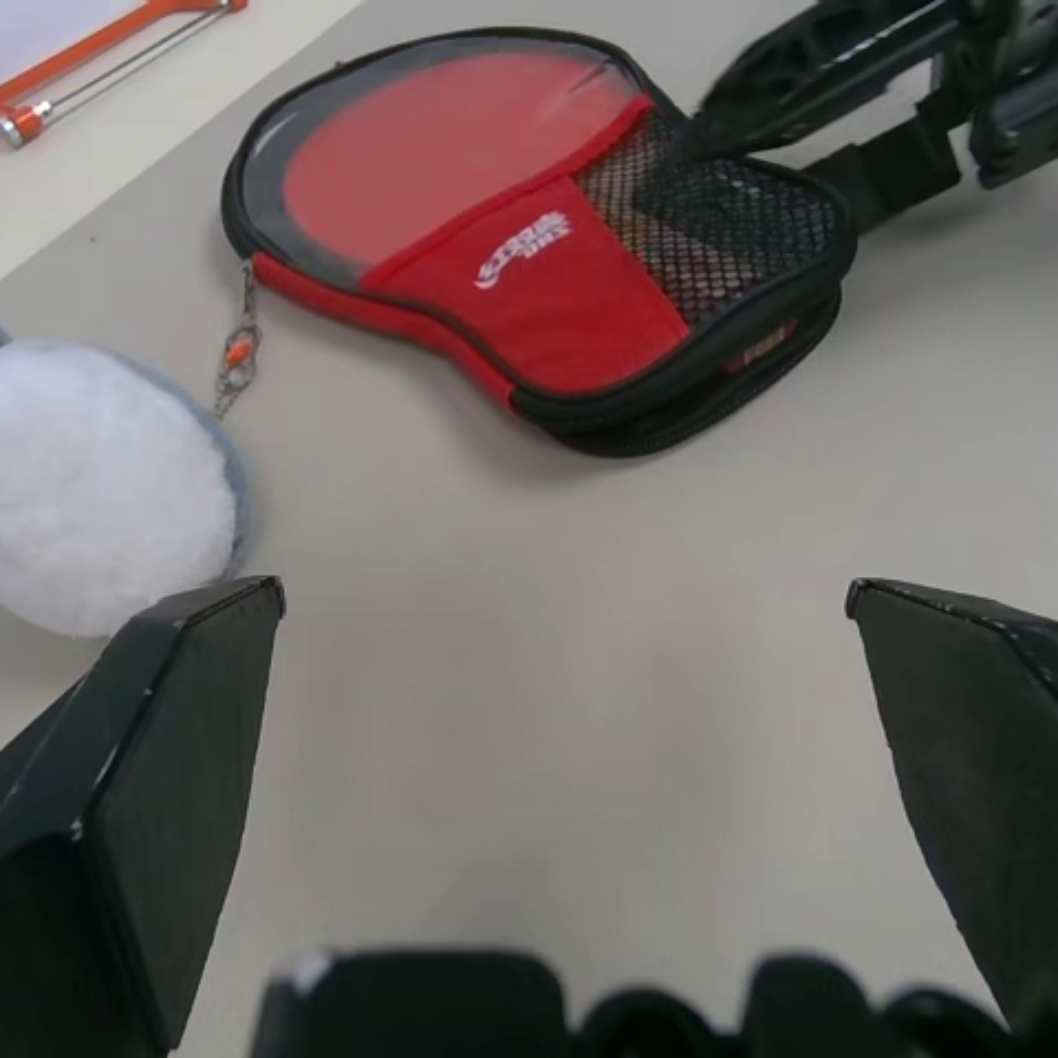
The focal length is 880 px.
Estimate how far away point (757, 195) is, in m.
0.29
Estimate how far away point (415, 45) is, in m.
0.43
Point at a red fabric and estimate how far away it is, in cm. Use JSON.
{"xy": [446, 137], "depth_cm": 37.6}
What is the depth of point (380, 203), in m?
0.35
